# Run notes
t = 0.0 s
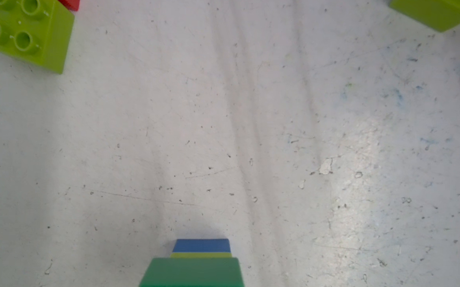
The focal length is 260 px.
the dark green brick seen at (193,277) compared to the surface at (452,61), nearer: The dark green brick seen at (193,277)
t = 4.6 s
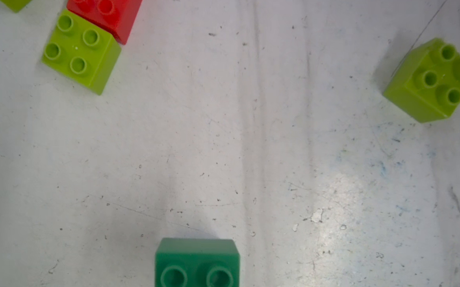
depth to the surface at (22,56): 14.7 cm
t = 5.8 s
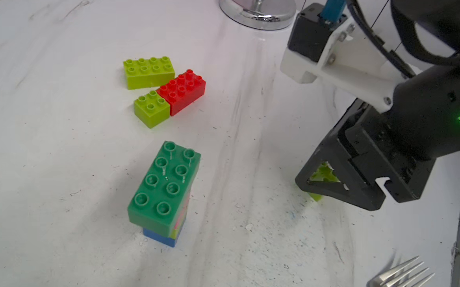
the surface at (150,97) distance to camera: 30.9 cm
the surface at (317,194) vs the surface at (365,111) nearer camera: The surface at (365,111)
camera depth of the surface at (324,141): 23.6 cm
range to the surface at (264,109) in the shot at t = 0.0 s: 14.7 cm
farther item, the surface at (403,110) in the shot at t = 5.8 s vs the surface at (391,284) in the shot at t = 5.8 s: The surface at (391,284) in the shot at t = 5.8 s
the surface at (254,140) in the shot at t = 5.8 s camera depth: 33.3 cm
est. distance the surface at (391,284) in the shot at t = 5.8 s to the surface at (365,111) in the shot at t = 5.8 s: 15.5 cm
